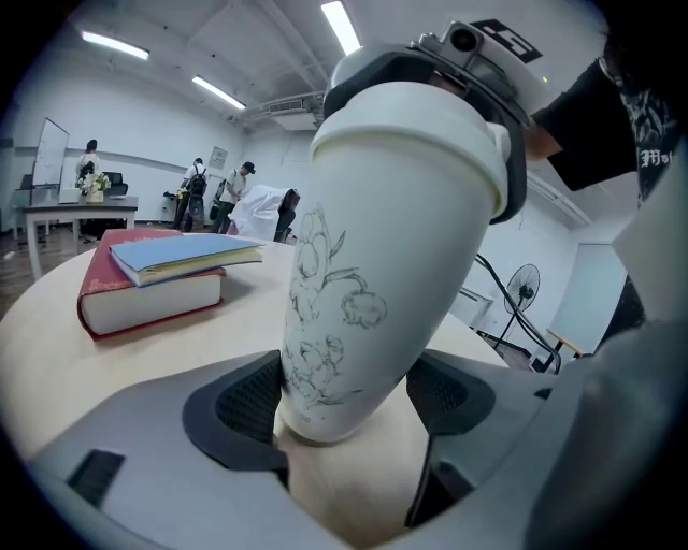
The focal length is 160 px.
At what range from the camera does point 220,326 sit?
6.49 inches

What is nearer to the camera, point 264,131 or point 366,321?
point 366,321

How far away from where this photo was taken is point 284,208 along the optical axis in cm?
90.2

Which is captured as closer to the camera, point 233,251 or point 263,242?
point 233,251

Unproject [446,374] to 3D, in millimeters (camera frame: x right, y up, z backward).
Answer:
(40, -39, -50)

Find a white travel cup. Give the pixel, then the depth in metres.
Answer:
(376, 269), 0.041 metres

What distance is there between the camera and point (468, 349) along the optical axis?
0.923ft

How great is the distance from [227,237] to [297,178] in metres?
3.71

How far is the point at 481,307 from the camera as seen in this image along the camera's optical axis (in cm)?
205.6

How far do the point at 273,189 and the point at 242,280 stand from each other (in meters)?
0.90

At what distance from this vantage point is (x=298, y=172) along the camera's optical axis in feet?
10.64

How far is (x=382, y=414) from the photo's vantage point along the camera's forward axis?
0.12 meters

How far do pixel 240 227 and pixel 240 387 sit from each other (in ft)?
3.27

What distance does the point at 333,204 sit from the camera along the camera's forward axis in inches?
1.66

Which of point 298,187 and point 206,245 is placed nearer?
point 206,245

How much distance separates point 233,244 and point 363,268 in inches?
11.23

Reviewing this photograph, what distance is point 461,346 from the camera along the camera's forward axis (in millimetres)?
290

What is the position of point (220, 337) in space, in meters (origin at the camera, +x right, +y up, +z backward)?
(-0.138, -0.072, -0.149)
